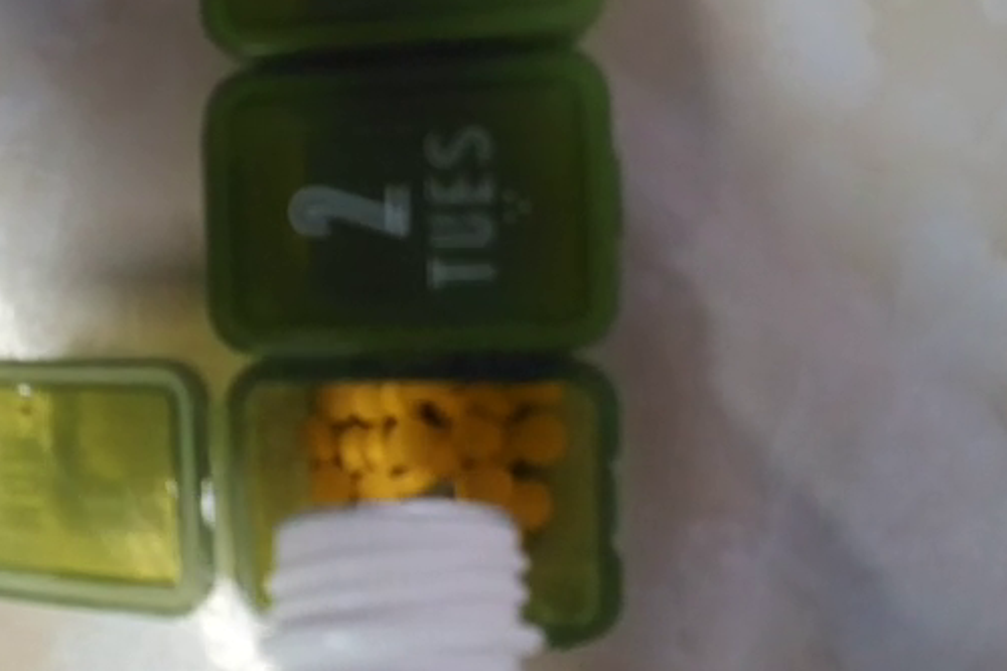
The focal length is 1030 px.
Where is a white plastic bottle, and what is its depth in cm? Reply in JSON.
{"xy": [397, 627], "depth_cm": 8.0}
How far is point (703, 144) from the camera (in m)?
0.115
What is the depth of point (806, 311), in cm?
11.2
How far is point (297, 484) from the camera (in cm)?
10.2
